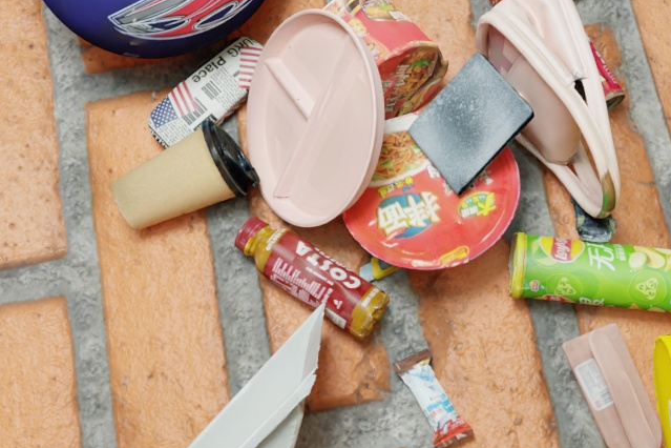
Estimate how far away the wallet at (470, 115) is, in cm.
100.2
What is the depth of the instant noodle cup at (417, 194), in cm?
104.4
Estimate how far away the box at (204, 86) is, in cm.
110.7
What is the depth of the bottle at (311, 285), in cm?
103.5
